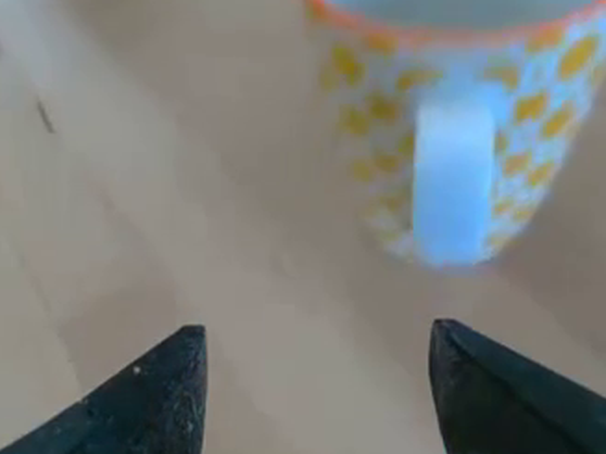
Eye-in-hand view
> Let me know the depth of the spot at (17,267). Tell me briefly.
Roughly 0.25 metres.
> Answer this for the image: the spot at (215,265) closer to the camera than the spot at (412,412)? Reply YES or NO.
NO.
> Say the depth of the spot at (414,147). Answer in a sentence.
That's 0.15 metres.
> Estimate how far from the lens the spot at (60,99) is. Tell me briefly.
Looks like 0.32 metres.
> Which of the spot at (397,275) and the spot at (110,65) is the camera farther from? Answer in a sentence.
The more distant is the spot at (110,65).
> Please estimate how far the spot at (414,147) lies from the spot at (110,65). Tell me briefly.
Somewhere around 0.23 metres.
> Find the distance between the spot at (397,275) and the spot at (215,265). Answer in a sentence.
It's about 0.07 metres.
